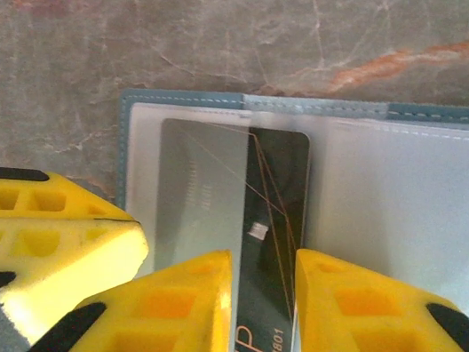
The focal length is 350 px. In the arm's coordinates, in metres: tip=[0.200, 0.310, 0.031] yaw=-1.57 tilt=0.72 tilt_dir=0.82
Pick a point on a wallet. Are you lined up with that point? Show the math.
Wallet: at (421, 194)
Spot straight below the gripper: (282, 256)
Error right in the image ≈ 0.037 m
Error up in the image ≈ 0.021 m
Image right, in the arm's axes = (cos(yaw), sin(yaw)) = (cos(-1.57), sin(-1.57)) = (0.001, -1.000)
Image up, in the arm's axes = (-sin(yaw), cos(yaw)) = (1.000, 0.001)
Move = error right × image right + error up × image up = 0.037 × (0.001, -1.000) + 0.021 × (1.000, 0.001) = (0.021, -0.037) m
New position = tip + move = (0.200, 0.310) + (0.021, -0.037) = (0.221, 0.273) m
Distance to move = √(0.021² + (-0.037)²) = 0.043 m
Lined up (within 0.02 m)? 0.043 ≥ 0.02, so no
